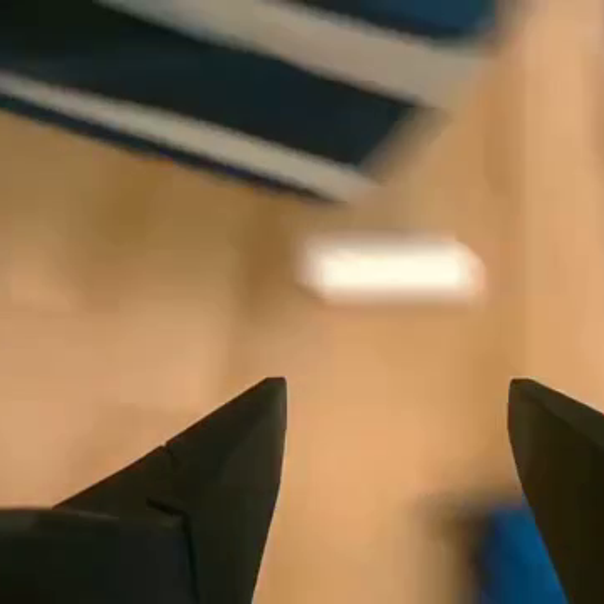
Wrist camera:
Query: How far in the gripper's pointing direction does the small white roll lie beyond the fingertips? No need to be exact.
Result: 137 mm
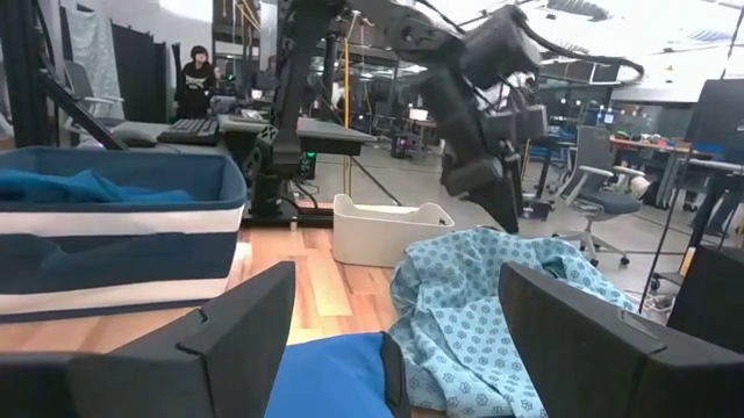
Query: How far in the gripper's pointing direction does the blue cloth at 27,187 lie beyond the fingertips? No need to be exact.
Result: 218 mm
